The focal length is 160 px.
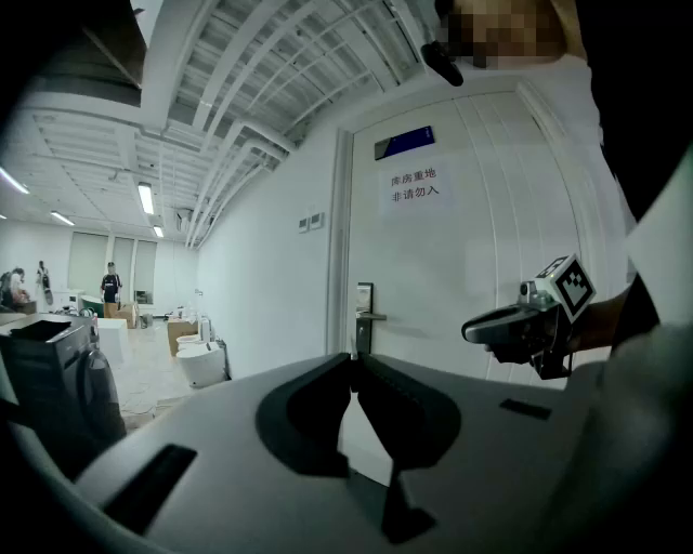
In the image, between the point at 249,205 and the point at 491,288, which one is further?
the point at 249,205

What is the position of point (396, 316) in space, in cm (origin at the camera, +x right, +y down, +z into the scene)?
(17.8, 15.1, 59.0)

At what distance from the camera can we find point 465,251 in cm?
46.2

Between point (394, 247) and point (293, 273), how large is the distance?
631mm

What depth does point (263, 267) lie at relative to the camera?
4.012 feet

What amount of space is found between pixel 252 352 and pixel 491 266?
5.756 ft

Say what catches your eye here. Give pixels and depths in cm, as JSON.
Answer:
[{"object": "lock", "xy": [363, 315], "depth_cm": 65.3}]

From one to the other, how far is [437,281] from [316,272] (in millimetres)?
578

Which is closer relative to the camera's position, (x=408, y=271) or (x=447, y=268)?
(x=447, y=268)

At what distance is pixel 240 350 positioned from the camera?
4.892 feet

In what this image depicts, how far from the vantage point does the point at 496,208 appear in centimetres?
39.8

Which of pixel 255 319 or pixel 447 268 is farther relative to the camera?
pixel 255 319

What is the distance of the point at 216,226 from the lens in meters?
2.732

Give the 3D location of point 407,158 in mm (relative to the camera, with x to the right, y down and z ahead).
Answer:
(247, -502, 584)

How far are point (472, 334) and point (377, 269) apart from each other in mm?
483

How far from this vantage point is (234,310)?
1622 millimetres

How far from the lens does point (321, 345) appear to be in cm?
79.2

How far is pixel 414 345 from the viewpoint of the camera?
0.540m
